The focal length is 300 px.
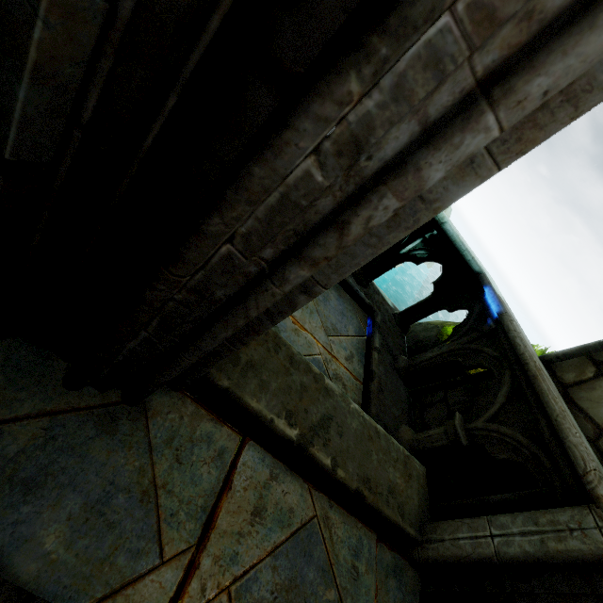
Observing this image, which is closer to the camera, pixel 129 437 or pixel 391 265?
pixel 129 437

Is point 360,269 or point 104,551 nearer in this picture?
point 104,551

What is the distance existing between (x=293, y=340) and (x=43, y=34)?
2.34m

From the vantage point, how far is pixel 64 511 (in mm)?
1019

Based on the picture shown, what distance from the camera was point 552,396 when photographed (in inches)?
83.7

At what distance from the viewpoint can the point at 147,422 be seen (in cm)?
133

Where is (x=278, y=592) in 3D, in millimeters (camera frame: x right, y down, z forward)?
(-103, 1298, 1347)

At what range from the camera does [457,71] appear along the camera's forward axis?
49 centimetres

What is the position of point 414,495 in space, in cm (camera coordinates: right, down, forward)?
(84, 145, 226)

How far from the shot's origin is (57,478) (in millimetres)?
1045

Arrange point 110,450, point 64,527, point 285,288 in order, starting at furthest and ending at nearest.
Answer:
point 110,450
point 64,527
point 285,288

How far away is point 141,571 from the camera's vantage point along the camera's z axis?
42.5 inches

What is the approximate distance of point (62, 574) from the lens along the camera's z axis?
947 mm

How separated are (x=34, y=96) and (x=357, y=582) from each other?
7.68ft

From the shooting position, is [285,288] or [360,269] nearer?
[285,288]

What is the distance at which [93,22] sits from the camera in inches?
18.2

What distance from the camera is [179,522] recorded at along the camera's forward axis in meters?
1.23

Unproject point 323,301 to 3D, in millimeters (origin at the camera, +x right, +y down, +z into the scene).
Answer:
(247, 5, 3367)

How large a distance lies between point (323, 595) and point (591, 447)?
199cm

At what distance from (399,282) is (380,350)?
3338 centimetres

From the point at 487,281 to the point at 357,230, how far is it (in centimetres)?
342

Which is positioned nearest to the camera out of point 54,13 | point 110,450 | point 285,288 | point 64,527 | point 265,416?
point 54,13

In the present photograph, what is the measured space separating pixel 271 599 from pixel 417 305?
11.7ft
